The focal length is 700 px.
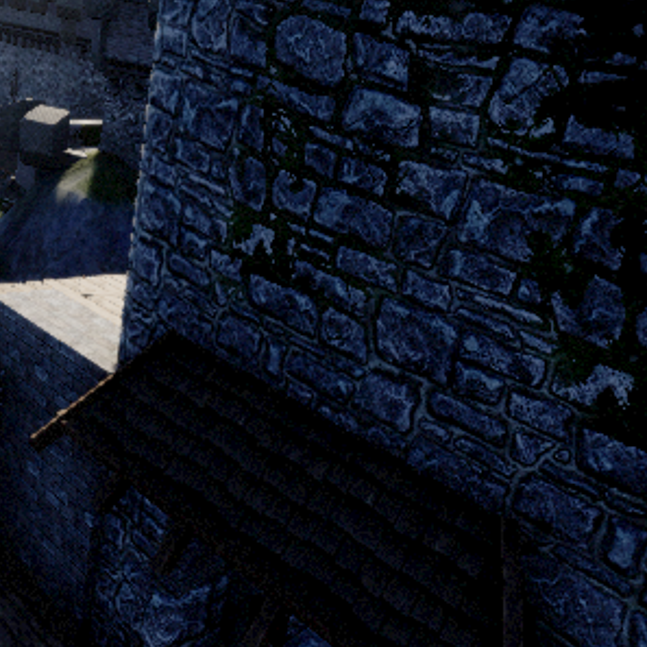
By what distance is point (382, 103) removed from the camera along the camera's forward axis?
5.78m

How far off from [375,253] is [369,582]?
9.04 feet

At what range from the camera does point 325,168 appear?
20.5 ft

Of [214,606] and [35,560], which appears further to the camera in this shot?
[35,560]

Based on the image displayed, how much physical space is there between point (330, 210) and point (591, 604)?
3810 mm

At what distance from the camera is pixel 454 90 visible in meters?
5.35

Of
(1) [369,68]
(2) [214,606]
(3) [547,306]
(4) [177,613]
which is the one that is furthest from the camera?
(2) [214,606]

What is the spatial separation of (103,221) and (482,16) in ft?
69.7

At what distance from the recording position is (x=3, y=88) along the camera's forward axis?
46466 mm

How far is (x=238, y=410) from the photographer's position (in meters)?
7.11

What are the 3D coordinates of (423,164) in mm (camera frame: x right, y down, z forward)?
(822, -1304, 5606)

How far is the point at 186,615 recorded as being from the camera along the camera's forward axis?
8.63 meters

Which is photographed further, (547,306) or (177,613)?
(177,613)

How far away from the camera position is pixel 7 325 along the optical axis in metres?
10.1

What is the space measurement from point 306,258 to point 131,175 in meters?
21.2

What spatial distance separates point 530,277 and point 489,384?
3.02 feet

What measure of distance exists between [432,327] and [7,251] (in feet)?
79.0

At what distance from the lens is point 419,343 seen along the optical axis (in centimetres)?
586

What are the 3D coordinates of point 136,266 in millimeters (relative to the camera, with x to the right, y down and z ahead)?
(-2202, -688, 8264)

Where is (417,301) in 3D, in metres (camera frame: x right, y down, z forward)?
(0.79, -0.19, 5.82)

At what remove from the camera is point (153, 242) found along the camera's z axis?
795 cm

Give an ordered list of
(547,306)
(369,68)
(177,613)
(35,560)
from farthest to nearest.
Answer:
(35,560) > (177,613) > (369,68) > (547,306)

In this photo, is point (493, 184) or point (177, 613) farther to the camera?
point (177, 613)
